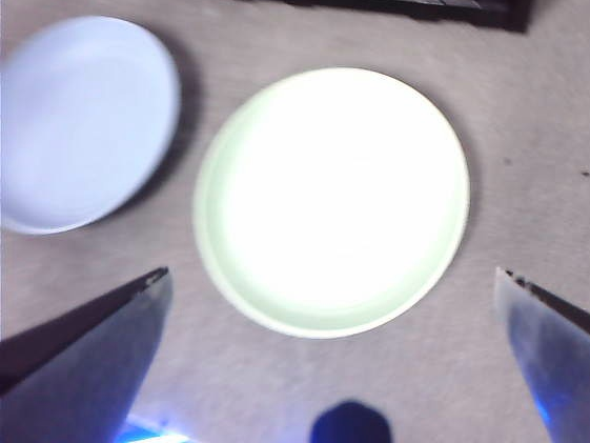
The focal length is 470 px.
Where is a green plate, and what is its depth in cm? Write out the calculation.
Location: (331, 202)
Edges: (194, 203), (469, 203)
Apparent size = 469 - 194 = 275 px
Physical size ≈ 21.4 cm
Distance from the camera = focal length × physical size / apparent size = 470 × 21.4 / 275 = 36.6 cm
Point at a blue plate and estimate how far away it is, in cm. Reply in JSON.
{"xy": [79, 123], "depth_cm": 42.8}
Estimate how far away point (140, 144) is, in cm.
41.2
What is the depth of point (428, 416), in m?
0.311
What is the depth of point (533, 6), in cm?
37.6
